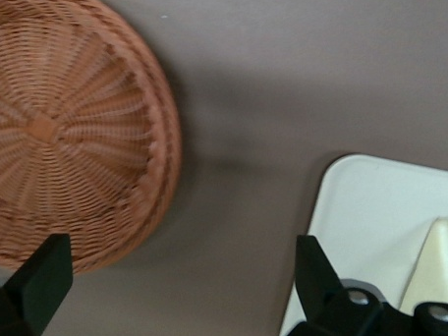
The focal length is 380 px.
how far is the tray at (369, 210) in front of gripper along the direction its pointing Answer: 8.6 inches
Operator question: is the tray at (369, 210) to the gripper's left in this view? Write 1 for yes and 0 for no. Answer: 0
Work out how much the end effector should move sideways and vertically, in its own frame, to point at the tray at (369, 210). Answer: right by 6.8 inches, down by 3.2 inches
